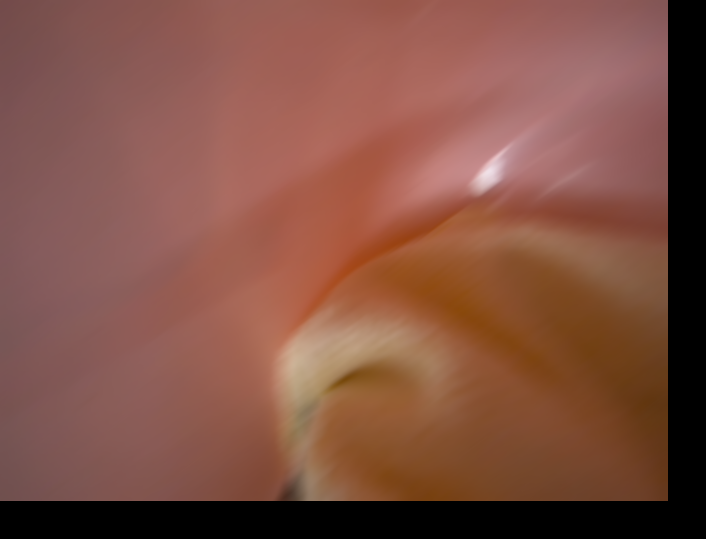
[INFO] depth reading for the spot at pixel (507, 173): 6.5 cm
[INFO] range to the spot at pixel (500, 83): 6.2 cm
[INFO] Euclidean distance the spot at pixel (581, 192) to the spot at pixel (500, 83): 2.9 cm
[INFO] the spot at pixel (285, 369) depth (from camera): 8.5 cm
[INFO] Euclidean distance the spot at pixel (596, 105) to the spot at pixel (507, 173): 2.0 cm
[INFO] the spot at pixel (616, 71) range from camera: 5.7 cm
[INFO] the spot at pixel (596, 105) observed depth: 5.9 cm
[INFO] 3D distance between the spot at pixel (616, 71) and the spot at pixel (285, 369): 10.2 cm
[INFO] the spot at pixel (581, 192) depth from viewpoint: 6.3 cm
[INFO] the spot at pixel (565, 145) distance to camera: 6.2 cm
